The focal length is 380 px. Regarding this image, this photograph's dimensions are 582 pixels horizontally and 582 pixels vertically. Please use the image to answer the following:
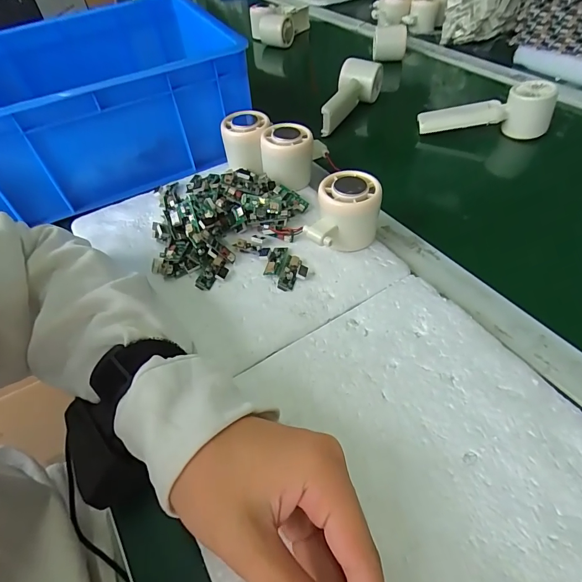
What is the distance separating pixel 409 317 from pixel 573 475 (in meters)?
0.14

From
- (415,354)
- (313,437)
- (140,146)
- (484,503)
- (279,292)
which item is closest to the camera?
(313,437)

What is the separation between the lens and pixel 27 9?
548 mm

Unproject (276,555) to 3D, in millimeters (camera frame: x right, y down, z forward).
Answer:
(-6, 113, 165)

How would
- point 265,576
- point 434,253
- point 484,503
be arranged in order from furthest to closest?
point 434,253
point 484,503
point 265,576

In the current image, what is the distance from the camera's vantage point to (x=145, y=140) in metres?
0.43

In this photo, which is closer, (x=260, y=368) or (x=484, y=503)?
(x=484, y=503)

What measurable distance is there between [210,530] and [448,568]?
13.1 centimetres

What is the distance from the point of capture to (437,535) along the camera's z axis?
0.707ft

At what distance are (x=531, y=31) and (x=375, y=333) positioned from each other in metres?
0.65

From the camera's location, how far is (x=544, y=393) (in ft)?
0.88

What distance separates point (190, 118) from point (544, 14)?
0.59 meters

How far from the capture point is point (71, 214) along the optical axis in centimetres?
43.5

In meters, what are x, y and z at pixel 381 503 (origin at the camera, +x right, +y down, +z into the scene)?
(0.054, 0.126, 0.227)

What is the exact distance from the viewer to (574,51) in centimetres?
59.8

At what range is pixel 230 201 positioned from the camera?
0.38m

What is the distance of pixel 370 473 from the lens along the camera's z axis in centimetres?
23.9

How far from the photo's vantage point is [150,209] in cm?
42.8

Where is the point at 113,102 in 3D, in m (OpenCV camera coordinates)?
(-0.176, -0.187, 0.381)

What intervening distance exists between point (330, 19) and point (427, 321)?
96.4 centimetres

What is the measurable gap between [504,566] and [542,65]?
0.74 meters

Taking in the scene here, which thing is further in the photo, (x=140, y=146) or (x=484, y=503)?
(x=140, y=146)

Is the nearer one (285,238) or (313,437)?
(313,437)
